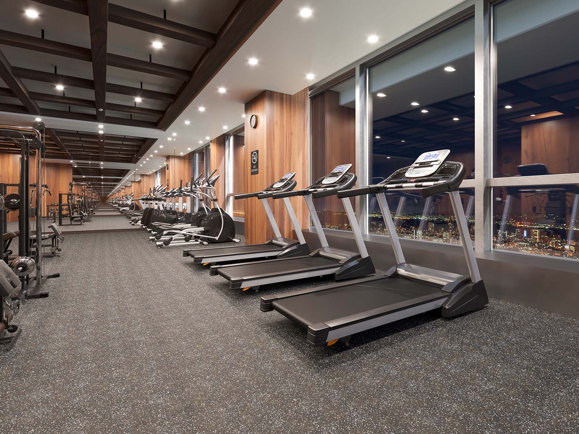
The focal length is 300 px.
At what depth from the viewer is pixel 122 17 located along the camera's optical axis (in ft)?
11.7

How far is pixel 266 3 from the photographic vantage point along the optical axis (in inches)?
129

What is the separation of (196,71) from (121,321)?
172 inches

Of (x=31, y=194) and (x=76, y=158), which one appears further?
(x=76, y=158)

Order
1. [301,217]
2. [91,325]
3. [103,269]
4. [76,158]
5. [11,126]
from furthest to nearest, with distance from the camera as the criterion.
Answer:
[76,158] → [301,217] → [103,269] → [11,126] → [91,325]

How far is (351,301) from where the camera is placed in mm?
2261

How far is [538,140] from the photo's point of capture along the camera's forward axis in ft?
10.1

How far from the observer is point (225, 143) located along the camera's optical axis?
9355mm

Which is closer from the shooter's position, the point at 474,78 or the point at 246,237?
the point at 474,78

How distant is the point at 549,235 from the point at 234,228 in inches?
198

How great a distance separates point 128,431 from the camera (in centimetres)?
118

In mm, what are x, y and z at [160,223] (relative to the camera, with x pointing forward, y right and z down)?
(7959, -3466, 188)

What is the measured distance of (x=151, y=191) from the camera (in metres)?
11.6

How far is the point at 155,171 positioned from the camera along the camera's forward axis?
1472 centimetres

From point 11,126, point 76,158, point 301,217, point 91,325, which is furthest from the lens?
point 76,158

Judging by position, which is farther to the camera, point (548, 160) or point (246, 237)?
point (246, 237)

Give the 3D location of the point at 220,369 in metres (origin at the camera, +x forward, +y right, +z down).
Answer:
(1.63, -0.38, 0.83)

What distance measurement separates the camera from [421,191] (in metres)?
2.28

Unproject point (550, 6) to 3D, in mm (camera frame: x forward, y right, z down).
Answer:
(3013, 2508, -2033)

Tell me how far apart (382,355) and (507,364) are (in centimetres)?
67

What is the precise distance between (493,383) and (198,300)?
221 centimetres

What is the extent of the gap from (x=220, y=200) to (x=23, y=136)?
7242 millimetres

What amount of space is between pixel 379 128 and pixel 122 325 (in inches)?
166
